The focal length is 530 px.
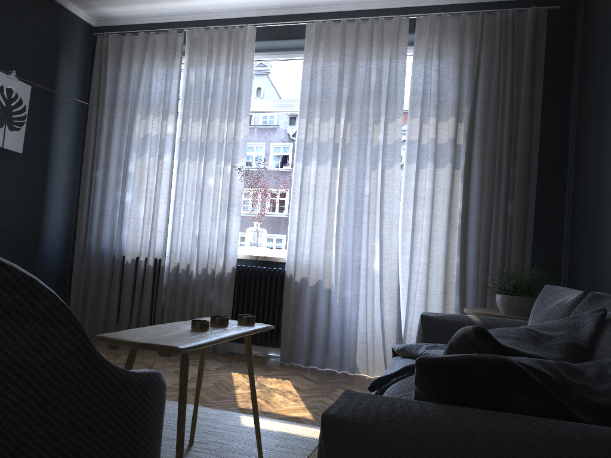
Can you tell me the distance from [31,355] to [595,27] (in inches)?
144

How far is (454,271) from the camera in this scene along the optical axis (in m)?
3.85

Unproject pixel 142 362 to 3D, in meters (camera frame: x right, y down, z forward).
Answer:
(-1.17, 0.90, 3.80)

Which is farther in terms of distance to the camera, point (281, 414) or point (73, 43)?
point (73, 43)

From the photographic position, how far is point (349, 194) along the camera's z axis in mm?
4140

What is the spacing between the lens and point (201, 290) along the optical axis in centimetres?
444

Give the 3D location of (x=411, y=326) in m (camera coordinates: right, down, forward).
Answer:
(0.78, 0.66, 3.92)

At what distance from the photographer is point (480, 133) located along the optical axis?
3.91 meters

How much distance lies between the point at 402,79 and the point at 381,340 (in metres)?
2.02

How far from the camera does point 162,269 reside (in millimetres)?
4559

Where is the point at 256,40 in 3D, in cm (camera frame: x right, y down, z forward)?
(-43, -174, 467)

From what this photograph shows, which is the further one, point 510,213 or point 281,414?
point 510,213

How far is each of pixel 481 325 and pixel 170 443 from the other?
1.60 meters

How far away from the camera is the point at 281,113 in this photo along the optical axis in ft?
15.7

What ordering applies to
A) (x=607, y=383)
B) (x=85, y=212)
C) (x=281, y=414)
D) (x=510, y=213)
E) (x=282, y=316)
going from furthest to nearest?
(x=85, y=212) → (x=282, y=316) → (x=510, y=213) → (x=281, y=414) → (x=607, y=383)

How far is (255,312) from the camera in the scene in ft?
14.2

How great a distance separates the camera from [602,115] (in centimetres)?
295

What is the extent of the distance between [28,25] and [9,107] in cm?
79

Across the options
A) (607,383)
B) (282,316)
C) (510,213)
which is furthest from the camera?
(282,316)

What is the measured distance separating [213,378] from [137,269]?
1.62 m

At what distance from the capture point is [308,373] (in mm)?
3881

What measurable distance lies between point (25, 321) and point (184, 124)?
155 inches

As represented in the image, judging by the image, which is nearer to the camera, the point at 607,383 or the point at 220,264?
the point at 607,383
